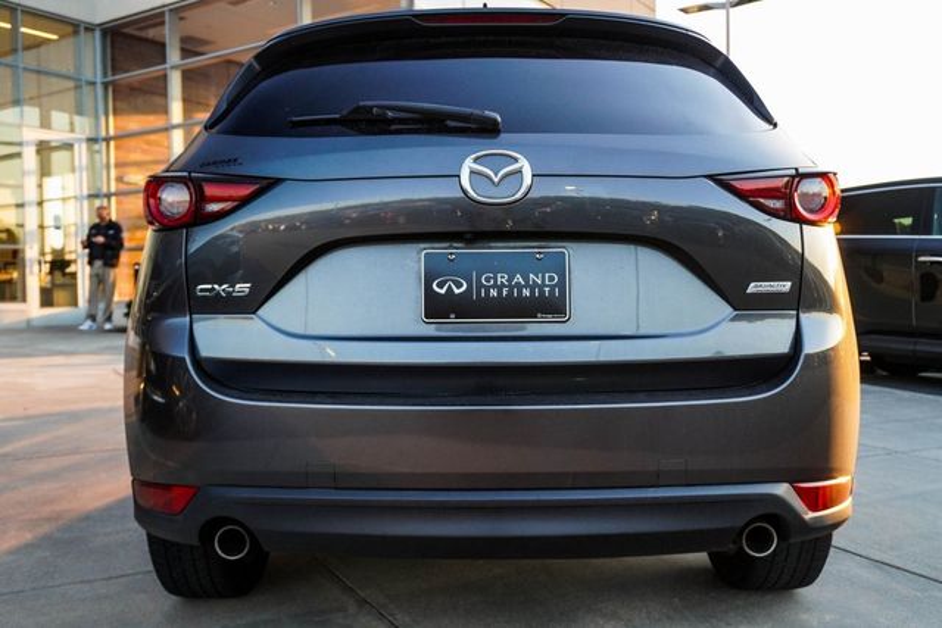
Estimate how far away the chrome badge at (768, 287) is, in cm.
198.5
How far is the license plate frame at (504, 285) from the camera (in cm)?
197.2
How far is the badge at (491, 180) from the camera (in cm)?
195.0
